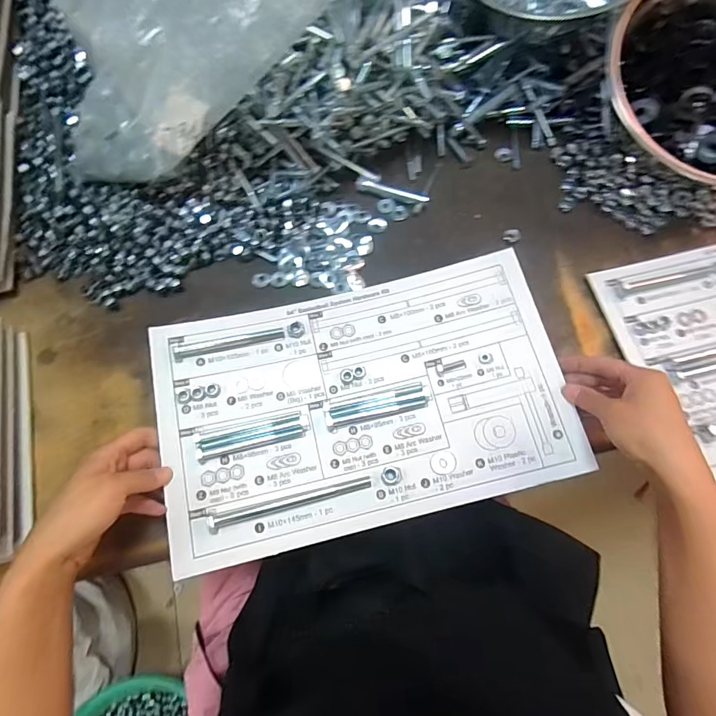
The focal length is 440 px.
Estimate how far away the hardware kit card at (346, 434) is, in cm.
44.1
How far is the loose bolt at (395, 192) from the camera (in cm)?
54.1
